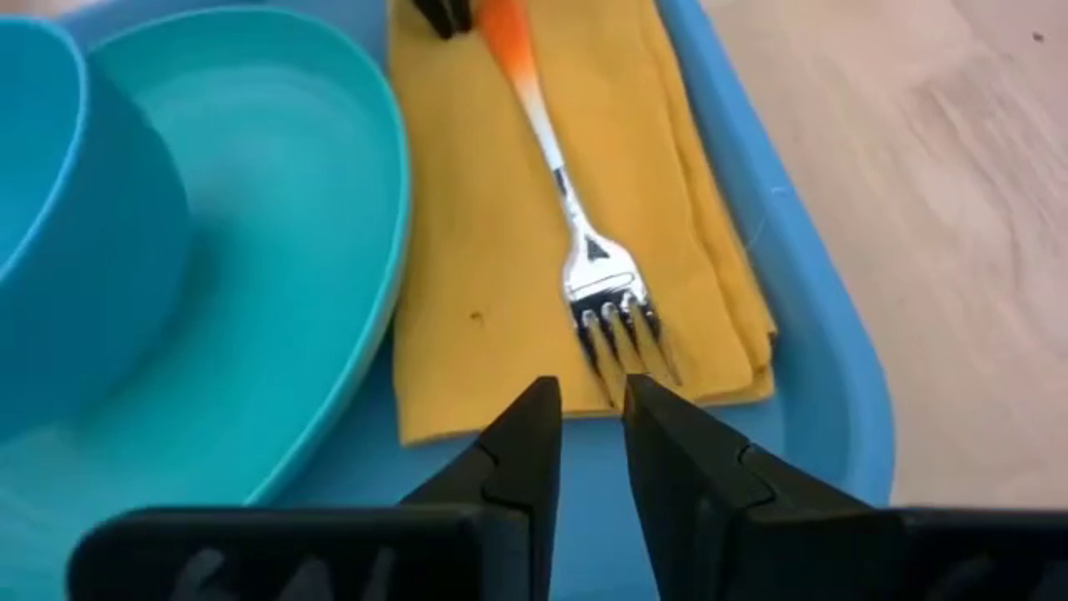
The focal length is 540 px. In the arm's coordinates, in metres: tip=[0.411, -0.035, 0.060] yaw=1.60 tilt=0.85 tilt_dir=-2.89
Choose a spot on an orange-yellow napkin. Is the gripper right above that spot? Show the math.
Orange-yellow napkin: pixel (484, 336)
Going straight down, the gripper lands at: (621, 452)
Error right in the image: about -0.041 m
Error up in the image: about 0.038 m
Image right, in the arm's axes = (cos(yaw), sin(yaw)) = (cos(1.60), sin(1.60)) = (-0.029, 1.000)
Image up, in the arm's axes = (-sin(yaw), cos(yaw)) = (-1.000, -0.029)
Move = error right * image right + error up * image up = -0.041 * (-0.029, 1.000) + 0.038 * (-1.000, -0.029) = (-0.037, -0.042) m
Target = tip + move = (0.411, -0.035) + (-0.037, -0.042) = (0.374, -0.077) m
Distance to move = sqrt((-0.037)^2 + (-0.042)^2) = 0.056 m
Lined up (within 0.02 m)? 0.056 >= 0.02, so no
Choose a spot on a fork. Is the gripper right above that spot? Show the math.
Fork: pixel (606, 291)
Going straight down, the gripper lands at: (621, 452)
Error right in the image: about 0.000 m
Error up in the image: about 0.048 m
Image right, in the arm's axes = (cos(yaw), sin(yaw)) = (cos(1.60), sin(1.60)) = (-0.029, 1.000)
Image up, in the arm's axes = (-sin(yaw), cos(yaw)) = (-1.000, -0.029)
Move = error right * image right + error up * image up = 0.000 * (-0.029, 1.000) + 0.048 * (-1.000, -0.029) = (-0.048, -0.001) m
Target = tip + move = (0.411, -0.035) + (-0.048, -0.001) = (0.363, -0.036) m
Distance to move = sqrt((-0.048)^2 + (-0.001)^2) = 0.048 m
Lined up (within 0.02 m)? 0.048 >= 0.02, so no
